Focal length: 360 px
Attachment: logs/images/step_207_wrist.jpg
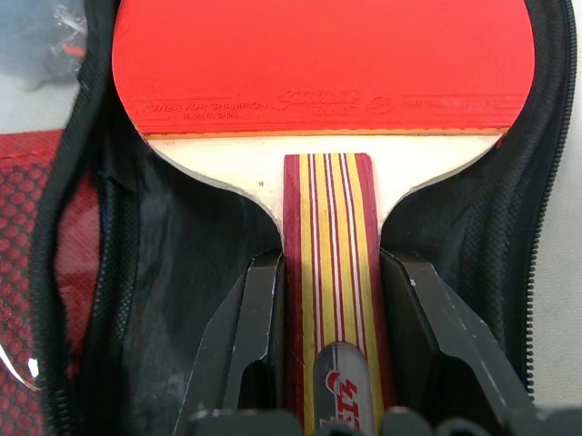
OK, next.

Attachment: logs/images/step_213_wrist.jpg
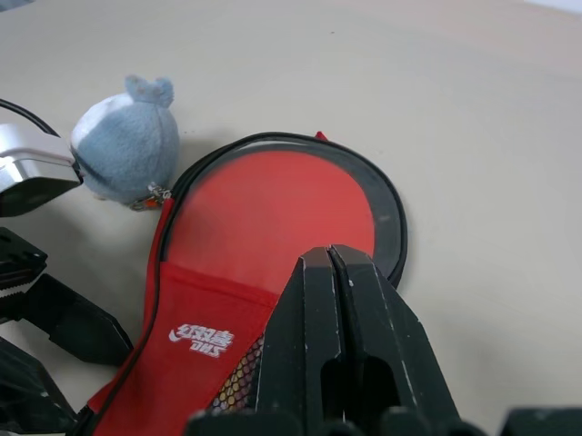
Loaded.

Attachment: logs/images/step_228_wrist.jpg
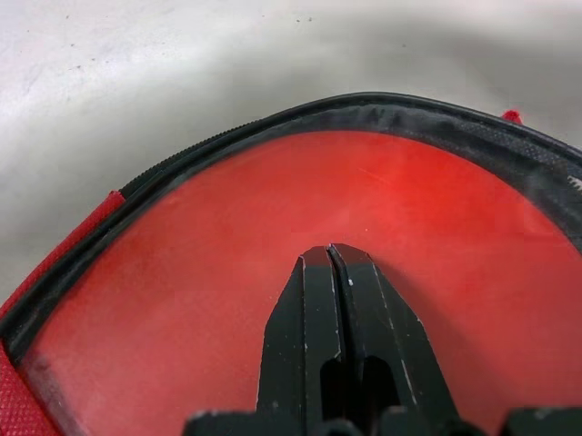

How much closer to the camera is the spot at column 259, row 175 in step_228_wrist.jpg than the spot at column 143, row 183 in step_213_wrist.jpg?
128 millimetres.

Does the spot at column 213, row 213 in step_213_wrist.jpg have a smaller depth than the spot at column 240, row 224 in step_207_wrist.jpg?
No.

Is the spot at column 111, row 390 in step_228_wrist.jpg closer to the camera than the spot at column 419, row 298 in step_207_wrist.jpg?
No.

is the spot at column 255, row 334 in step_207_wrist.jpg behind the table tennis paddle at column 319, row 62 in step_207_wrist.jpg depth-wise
No.

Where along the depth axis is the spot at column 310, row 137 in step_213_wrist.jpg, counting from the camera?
294 millimetres.

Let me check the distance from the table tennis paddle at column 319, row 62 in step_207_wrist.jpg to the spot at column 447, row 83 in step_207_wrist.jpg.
41 millimetres.

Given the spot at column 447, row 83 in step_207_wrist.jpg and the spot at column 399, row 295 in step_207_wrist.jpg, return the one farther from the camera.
The spot at column 447, row 83 in step_207_wrist.jpg.

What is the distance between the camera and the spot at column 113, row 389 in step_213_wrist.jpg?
184 millimetres.

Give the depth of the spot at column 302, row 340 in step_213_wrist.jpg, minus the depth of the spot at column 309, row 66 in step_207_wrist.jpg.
-52 millimetres.

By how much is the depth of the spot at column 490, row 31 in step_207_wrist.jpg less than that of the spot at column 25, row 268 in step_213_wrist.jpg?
65 millimetres.

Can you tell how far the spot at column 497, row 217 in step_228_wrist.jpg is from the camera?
110 millimetres.

